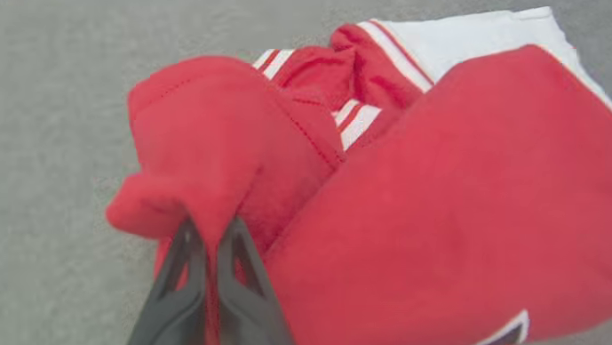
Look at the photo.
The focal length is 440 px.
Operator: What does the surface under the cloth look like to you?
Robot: It's a plain grey surface.
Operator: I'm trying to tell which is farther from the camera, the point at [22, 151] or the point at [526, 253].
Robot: Of the two, the point at [22, 151] and the point at [526, 253], the farther is the point at [22, 151].
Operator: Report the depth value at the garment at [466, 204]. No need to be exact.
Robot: The garment at [466, 204] lies at roughly 12 centimeters from the camera.
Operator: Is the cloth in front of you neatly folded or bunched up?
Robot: It's bunched up, with loose folds.
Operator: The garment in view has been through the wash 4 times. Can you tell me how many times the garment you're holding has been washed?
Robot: It has been washed 4 times.
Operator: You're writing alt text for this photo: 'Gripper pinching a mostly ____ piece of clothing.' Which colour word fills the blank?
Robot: Red
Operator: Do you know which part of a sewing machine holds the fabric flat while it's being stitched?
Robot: The presser foot
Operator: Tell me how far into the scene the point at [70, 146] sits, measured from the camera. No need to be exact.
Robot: Relative to the camera, the point at [70, 146] sits at a depth of 22 centimeters.
